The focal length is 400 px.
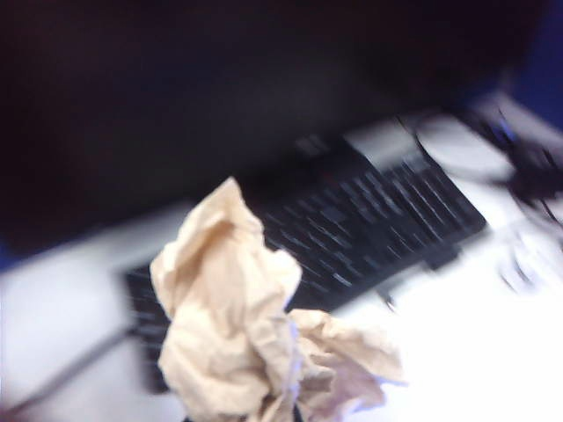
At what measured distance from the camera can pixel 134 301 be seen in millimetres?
458

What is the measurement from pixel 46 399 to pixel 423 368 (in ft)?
1.299

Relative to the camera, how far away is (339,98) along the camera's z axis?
16.49 inches

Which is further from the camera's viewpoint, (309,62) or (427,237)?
(427,237)

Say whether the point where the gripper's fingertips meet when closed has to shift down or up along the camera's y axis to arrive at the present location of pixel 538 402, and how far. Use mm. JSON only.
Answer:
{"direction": "down", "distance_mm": 150}

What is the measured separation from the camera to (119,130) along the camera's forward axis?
1.078ft

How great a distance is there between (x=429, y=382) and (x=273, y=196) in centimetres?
28.9

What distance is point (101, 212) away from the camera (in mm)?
376

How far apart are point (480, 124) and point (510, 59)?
17.4cm

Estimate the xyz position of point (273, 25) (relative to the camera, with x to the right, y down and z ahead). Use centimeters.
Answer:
(-1.3, -15.4, 32.9)

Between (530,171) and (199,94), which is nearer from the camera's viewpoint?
(199,94)

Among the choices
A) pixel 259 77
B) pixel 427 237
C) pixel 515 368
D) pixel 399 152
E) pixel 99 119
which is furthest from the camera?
pixel 399 152

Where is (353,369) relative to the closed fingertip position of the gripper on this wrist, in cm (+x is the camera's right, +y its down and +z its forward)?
(3.0, 1.4, 3.6)

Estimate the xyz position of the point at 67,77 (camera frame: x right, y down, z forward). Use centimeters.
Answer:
(-15.6, -9.5, 28.3)

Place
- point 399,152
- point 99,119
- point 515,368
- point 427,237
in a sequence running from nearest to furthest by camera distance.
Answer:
1. point 99,119
2. point 515,368
3. point 427,237
4. point 399,152

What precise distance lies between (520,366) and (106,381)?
435mm

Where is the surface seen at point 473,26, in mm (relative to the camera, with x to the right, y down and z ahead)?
(202, -203, 439)

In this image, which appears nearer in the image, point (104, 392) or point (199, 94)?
point (199, 94)

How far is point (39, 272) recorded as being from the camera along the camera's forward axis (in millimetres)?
518

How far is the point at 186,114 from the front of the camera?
1.140ft

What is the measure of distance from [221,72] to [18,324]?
388 millimetres

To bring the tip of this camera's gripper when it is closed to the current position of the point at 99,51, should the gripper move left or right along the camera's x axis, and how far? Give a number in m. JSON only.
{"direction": "left", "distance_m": 0.123}

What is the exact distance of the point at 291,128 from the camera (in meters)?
0.416

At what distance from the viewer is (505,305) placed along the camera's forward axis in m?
0.458

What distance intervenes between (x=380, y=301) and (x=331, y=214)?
0.124 meters

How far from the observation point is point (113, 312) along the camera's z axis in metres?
0.476

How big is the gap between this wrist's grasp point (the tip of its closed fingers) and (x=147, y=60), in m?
0.273
